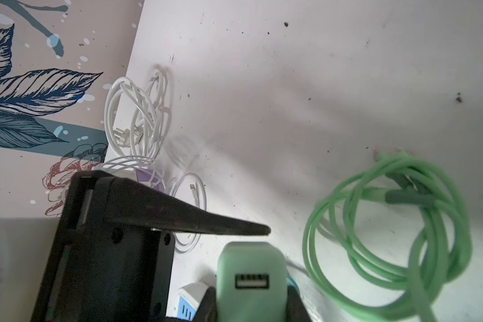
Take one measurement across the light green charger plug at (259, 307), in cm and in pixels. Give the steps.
Real span ≈ 2.4 cm
Opposite edges: (216, 307), (285, 307)
Apparent span = 285 - 216 = 69 px
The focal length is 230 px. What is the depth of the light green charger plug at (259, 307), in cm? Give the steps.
Depth = focal length * real span / apparent span = 230 * 2.4 / 69 = 8.0 cm
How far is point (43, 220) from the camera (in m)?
0.119
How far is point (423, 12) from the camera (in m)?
0.150
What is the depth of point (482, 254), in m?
0.121
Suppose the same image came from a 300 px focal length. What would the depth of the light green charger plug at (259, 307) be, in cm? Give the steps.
Depth = focal length * real span / apparent span = 300 * 2.4 / 69 = 10.4 cm
